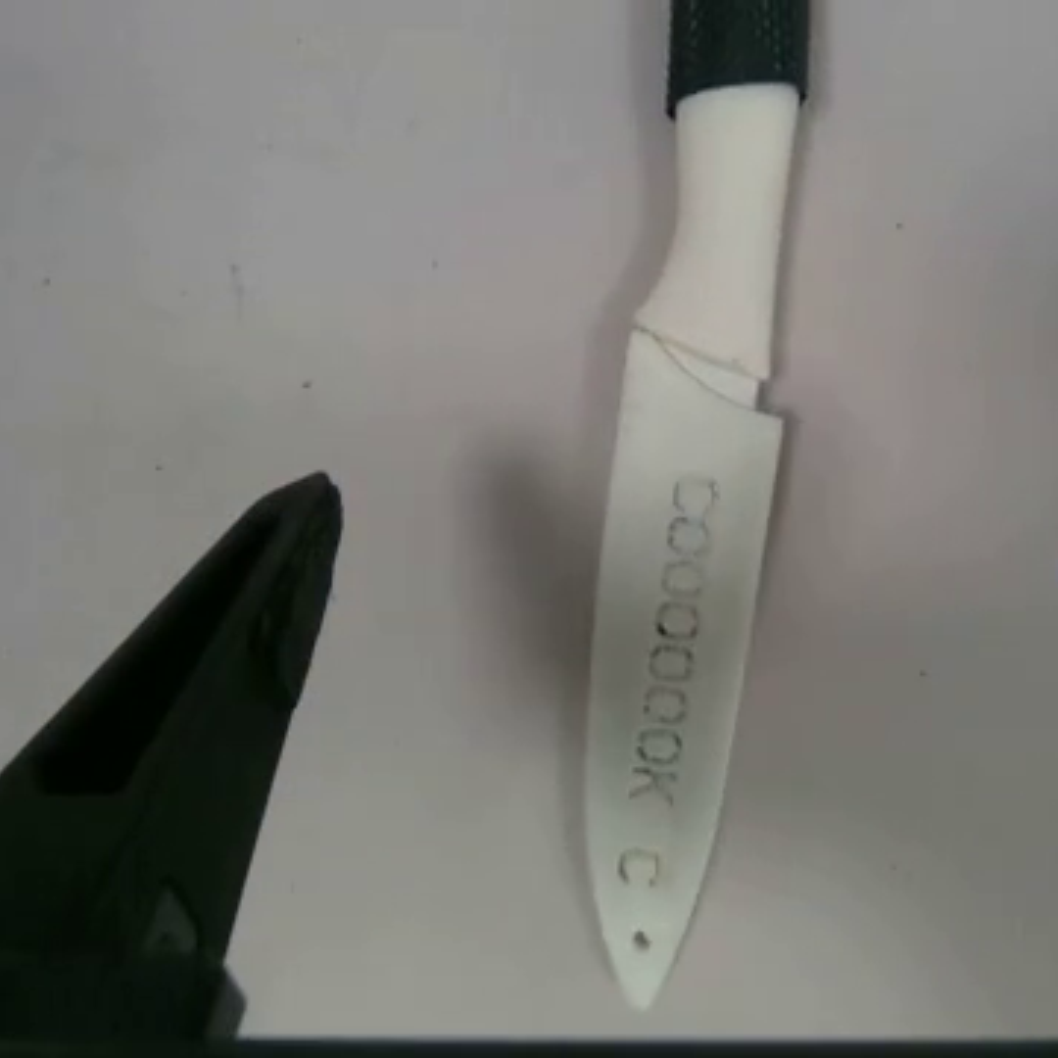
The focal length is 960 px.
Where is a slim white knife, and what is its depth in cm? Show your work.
Pixel: (697, 436)
Opposite edges: (609, 489), (769, 510)
Apparent span = √((769 - 609)² + (510 - 489)²) = 161 px
True span ≈ 2.6 cm
Distance = focal length · true span / apparent span = 960 · 2.6 / 161 = 15.5 cm
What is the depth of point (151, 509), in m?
0.159
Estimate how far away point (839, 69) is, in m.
0.154
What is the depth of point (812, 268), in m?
0.156
